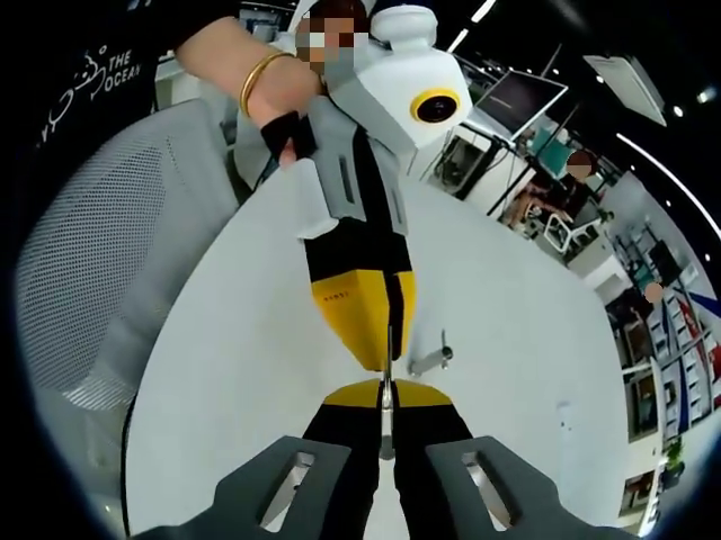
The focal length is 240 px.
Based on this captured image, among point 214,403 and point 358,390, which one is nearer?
point 358,390

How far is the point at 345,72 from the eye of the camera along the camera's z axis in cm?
8.1

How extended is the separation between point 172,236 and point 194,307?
101 millimetres

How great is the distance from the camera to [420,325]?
0.925ft

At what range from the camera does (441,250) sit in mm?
381

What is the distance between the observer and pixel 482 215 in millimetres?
529

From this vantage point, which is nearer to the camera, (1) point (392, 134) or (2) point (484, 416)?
(1) point (392, 134)

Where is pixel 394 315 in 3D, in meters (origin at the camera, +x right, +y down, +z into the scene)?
(0.010, 0.021, 0.125)

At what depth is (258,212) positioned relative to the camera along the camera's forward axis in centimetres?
29.1

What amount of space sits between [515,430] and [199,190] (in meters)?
0.52

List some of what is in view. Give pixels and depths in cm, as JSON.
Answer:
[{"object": "thin cotter pin", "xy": [389, 388], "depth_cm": 10.7}]

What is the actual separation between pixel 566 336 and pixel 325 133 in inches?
22.81

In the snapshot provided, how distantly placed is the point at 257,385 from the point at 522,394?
0.34 meters

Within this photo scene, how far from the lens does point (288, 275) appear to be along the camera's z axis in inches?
10.09

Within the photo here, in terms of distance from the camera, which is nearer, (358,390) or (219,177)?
(358,390)

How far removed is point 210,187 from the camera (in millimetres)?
236

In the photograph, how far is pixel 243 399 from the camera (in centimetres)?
16.7

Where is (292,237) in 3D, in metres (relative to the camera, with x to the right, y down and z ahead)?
(-0.104, -0.047, 0.288)
